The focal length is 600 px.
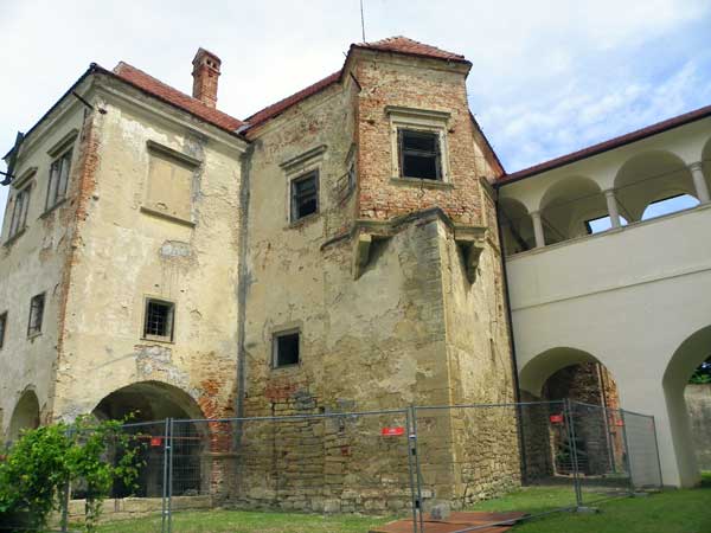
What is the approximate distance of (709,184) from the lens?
1666 centimetres

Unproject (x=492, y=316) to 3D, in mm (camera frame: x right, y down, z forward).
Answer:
(3284, 1208, 14344)

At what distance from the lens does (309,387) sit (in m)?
13.3

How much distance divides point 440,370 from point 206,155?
28.1 feet

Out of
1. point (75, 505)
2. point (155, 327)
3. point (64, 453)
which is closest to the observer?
point (64, 453)

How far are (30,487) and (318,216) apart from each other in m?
8.28

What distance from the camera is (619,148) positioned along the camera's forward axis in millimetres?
14805

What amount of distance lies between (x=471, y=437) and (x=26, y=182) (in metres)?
13.0

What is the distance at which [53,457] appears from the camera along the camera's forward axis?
26.6 ft

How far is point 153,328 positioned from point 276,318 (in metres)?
2.82

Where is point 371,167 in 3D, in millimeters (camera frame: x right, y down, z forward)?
(344, -2128, 12859)

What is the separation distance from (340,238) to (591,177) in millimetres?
6949

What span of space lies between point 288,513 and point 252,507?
4.80ft

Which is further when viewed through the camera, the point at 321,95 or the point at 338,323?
the point at 321,95

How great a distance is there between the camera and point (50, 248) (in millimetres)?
13367

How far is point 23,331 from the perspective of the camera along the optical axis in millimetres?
13398

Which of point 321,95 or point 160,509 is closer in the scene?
point 160,509

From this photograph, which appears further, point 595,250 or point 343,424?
point 595,250

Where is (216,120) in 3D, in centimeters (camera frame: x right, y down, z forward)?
(-402, -422, 1725)

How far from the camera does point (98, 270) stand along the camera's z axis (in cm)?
1260

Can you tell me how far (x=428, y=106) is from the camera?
13734 millimetres

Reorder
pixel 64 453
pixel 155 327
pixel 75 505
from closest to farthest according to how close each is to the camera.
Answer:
pixel 64 453, pixel 75 505, pixel 155 327

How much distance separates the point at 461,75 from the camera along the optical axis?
14320mm
